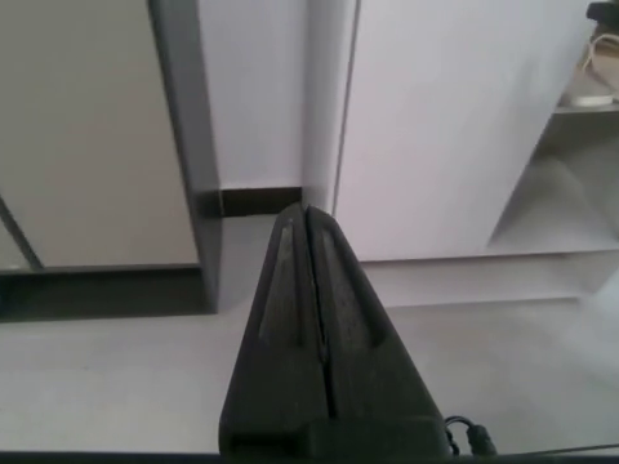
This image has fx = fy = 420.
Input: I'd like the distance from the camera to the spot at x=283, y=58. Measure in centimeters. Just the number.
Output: 65.8
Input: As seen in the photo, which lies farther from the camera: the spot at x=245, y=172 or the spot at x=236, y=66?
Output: spot at x=245, y=172
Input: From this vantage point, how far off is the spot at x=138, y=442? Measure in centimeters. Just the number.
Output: 54.0
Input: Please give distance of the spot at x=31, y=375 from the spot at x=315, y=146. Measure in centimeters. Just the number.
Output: 53.6
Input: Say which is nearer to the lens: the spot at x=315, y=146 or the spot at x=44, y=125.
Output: spot at x=44, y=125
